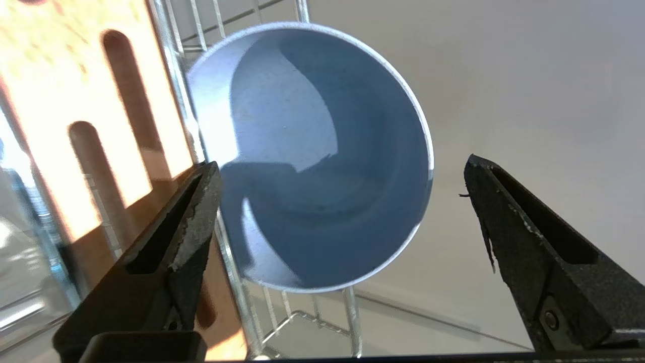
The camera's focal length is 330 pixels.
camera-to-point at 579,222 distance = 8 inches
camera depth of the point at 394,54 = 9 inches
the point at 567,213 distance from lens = 8 inches
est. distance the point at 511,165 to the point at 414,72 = 3 inches
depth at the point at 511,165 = 8 inches
